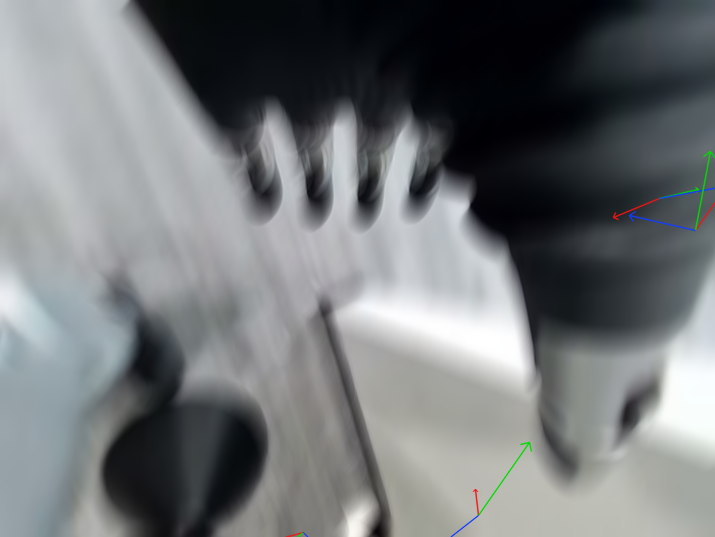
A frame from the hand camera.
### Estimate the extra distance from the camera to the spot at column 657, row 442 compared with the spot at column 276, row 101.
0.142 m

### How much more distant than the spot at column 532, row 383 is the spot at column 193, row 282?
0.283 m

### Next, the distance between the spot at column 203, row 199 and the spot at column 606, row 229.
0.607 m

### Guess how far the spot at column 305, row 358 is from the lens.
0.663 m

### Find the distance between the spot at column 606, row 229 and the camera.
0.054 m

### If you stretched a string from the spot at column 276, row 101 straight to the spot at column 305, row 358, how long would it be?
0.620 m

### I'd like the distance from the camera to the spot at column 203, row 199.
0.566 m

